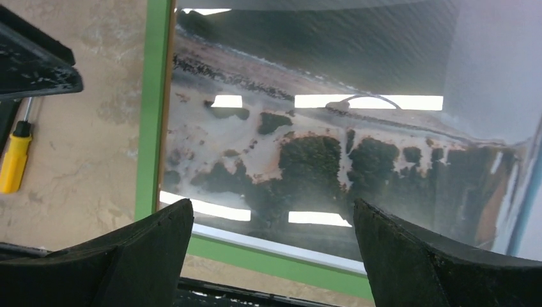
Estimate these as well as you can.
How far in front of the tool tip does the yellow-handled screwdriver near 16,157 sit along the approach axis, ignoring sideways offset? Close to 5.7 in.
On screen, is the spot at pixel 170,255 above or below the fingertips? The spot at pixel 170,255 appears below the fingertips in the picture.
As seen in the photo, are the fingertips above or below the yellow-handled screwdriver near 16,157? In the photo, the fingertips are below the yellow-handled screwdriver near 16,157.
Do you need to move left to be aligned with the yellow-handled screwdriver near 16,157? Yes
